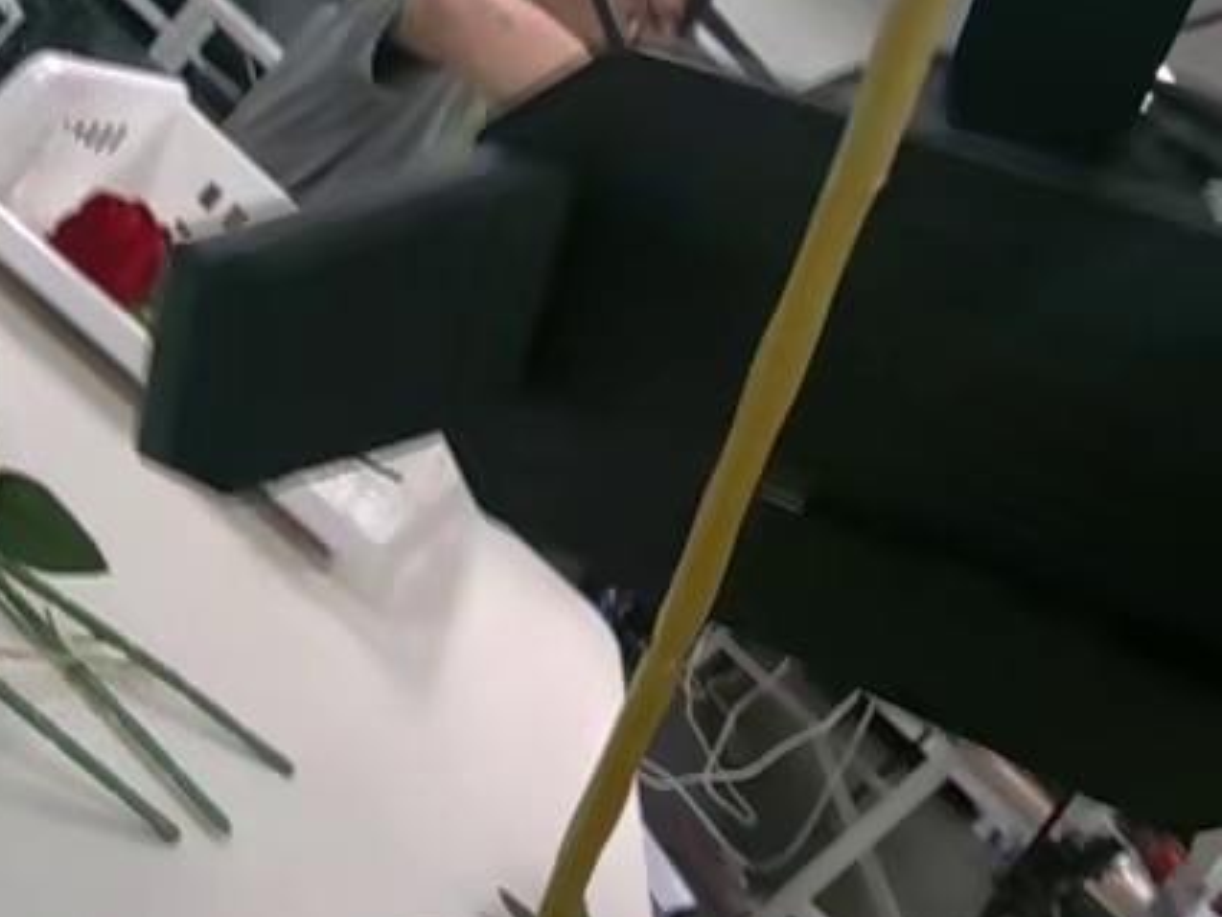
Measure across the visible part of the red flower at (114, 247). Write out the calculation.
Actual size: about 5.8 cm
Endpoints: (88, 280), (148, 207)
Size in the image = sqrt((148 - 88)^2 + (280 - 207)^2) = 94 px
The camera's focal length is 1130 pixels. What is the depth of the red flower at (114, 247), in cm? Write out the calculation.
Depth = focal length * actual size / size in the image = 1130 * 5.8 / 94 = 69.7 cm
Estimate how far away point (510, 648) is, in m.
0.833
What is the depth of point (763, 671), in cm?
434.7
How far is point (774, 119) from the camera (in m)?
0.125
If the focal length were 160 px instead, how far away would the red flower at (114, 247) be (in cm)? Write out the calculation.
Depth = focal length * actual size / size in the image = 160 * 5.8 / 94 = 9.9 cm
